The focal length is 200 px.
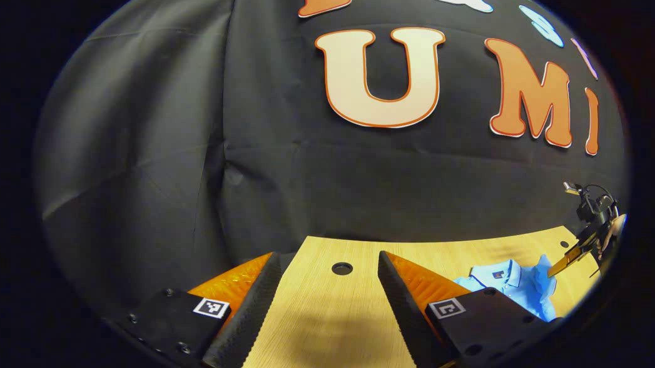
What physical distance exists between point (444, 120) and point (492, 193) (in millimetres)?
269

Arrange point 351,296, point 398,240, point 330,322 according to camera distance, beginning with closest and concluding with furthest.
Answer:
point 330,322 → point 351,296 → point 398,240

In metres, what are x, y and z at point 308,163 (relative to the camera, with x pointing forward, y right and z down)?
(0.572, -0.056, -0.067)

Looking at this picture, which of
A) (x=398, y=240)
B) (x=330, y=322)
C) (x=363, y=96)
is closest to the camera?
(x=330, y=322)

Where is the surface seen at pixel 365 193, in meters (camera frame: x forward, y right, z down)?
(0.551, 0.105, 0.030)

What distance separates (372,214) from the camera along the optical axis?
571mm

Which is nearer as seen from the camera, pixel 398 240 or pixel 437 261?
pixel 437 261

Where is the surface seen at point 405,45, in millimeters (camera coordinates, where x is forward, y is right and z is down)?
(347, 187, -377)

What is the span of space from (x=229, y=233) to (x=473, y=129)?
2.437 ft

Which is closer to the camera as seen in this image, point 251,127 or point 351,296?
point 351,296

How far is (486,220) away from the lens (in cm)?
46.1

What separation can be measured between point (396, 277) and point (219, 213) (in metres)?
0.53

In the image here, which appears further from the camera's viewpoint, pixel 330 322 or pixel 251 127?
pixel 251 127

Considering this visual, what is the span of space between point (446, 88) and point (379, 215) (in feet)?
1.42

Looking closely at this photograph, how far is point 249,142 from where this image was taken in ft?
1.70

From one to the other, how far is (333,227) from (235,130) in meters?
0.44

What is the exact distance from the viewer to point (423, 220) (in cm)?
53.1

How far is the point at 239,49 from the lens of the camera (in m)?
0.42

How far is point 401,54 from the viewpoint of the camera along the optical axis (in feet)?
1.20

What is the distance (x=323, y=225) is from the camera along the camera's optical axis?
2.052ft

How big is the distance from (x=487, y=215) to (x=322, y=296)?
0.52 metres

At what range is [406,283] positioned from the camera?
3.85 inches

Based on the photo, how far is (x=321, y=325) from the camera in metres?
0.29
